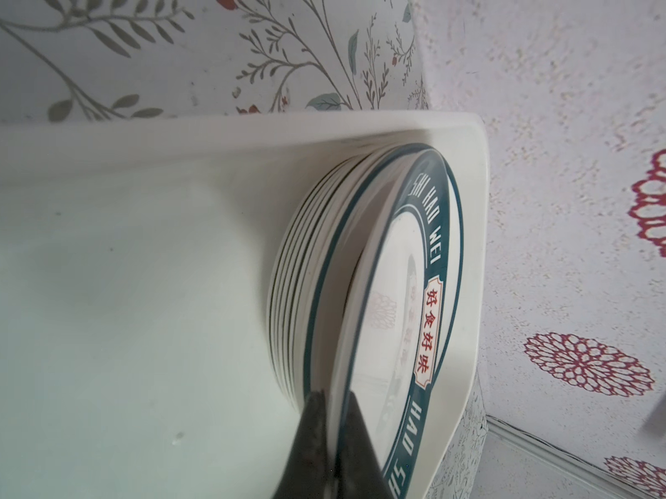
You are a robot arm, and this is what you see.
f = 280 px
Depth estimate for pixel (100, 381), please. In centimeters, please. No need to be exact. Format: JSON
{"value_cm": 11}
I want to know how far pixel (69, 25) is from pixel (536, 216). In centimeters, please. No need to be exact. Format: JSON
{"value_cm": 43}
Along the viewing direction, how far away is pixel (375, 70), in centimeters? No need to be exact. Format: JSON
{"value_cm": 21}
